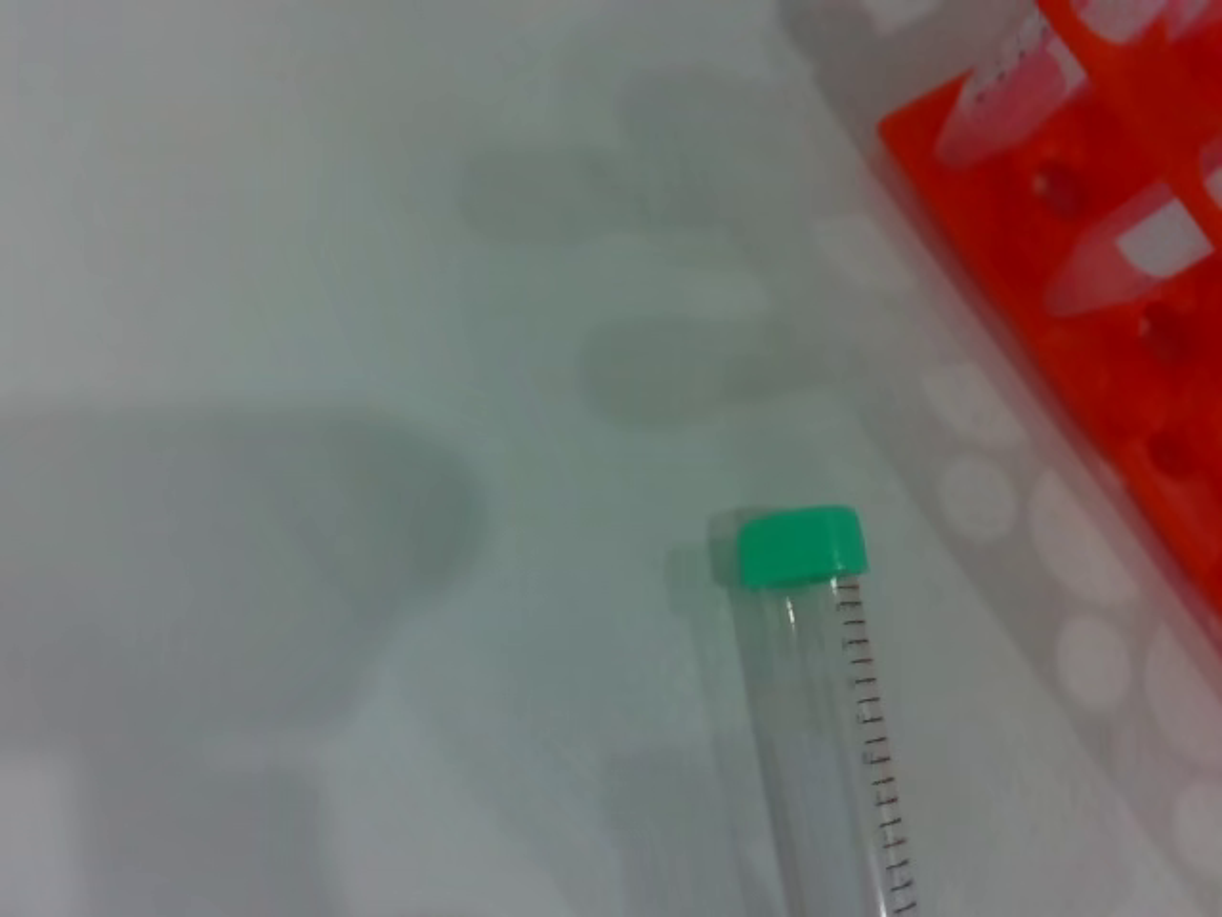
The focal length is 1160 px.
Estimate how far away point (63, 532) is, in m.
0.168
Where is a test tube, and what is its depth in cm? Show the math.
Position in the image: (799, 606)
Opposite edges: (754, 728), (881, 709)
Apparent size = √((881 - 754)² + (728 - 709)²) = 128 px
True size ≈ 2.1 cm
Distance = focal length × true size / apparent size = 1160 × 2.1 / 128 = 19.0 cm
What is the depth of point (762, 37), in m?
0.234
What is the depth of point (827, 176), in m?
0.229
